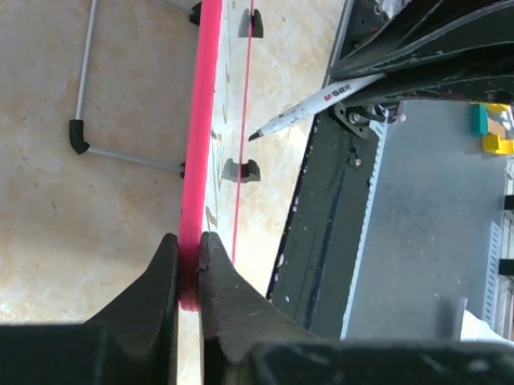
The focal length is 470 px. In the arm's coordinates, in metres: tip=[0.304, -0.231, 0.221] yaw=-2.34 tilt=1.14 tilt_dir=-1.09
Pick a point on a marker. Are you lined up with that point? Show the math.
Marker: pixel (334, 92)
Going straight down, the gripper lands at: (16, 255)
Error right in the picture: about 0.115 m
Error up in the picture: about 0.086 m
Picture right, in the arm's axes = (cos(yaw), sin(yaw)) = (cos(-2.34), sin(-2.34)) = (-0.696, -0.718)
Picture up, in the arm's axes = (-sin(yaw), cos(yaw)) = (0.718, -0.696)
Move = error right * picture right + error up * picture up = 0.115 * (-0.696, -0.718) + 0.086 * (0.718, -0.696) = (-0.018, -0.142) m
New position = tip + move = (0.304, -0.231) + (-0.018, -0.142) = (0.286, -0.373) m
Length of the move = sqrt((-0.018)^2 + (-0.142)^2) = 0.143 m
Lined up (within 0.02 m)? 0.143 >= 0.02, so no
